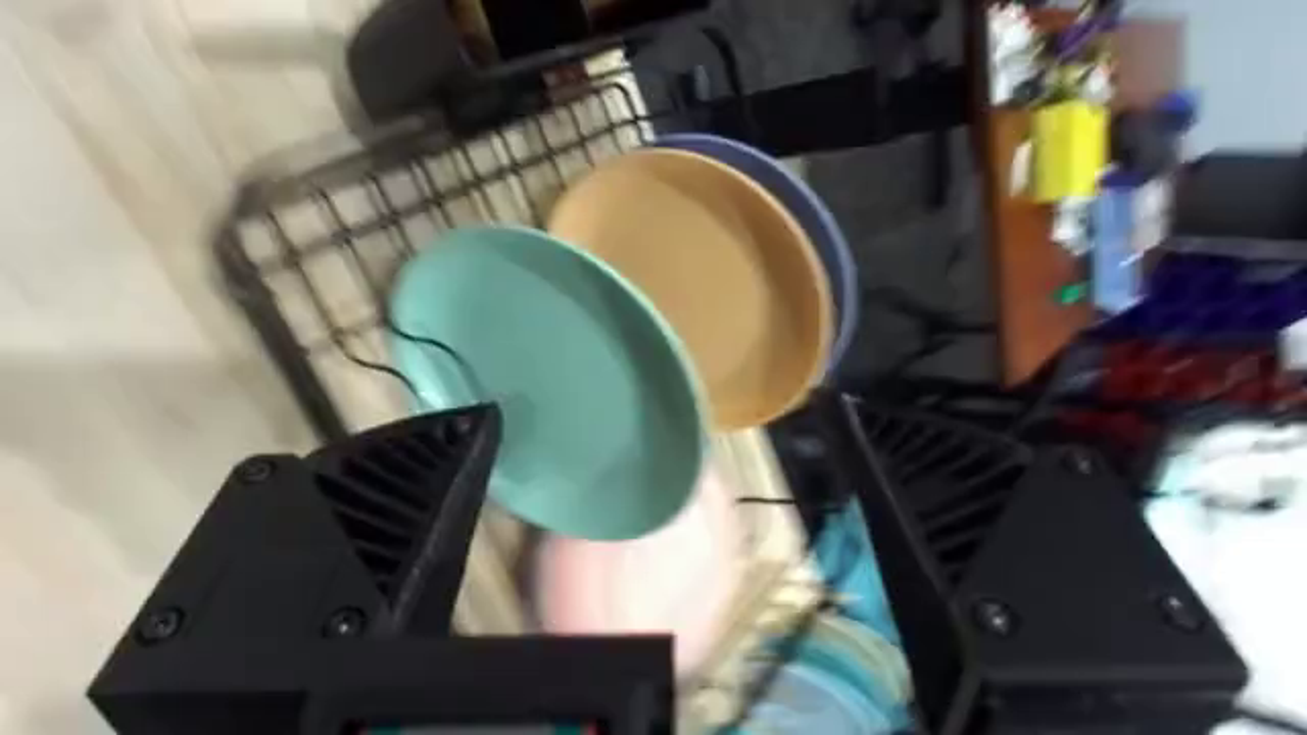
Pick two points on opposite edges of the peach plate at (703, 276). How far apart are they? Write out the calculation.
Physical size ~ 16.6 cm
Opposite edges: (615, 158), (810, 387)
Size in the image = sqrt((810 - 615)**2 + (387 - 158)**2) = 301 px
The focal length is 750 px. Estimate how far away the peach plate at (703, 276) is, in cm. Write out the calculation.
Depth = focal length * physical size / size in the image = 750 * 16.6 / 301 = 41.4 cm
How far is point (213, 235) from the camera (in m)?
0.337
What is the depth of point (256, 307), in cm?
35.2
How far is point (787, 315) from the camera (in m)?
0.419
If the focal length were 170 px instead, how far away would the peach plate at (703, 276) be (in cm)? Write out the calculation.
Depth = focal length * physical size / size in the image = 170 * 16.6 / 301 = 9.4 cm
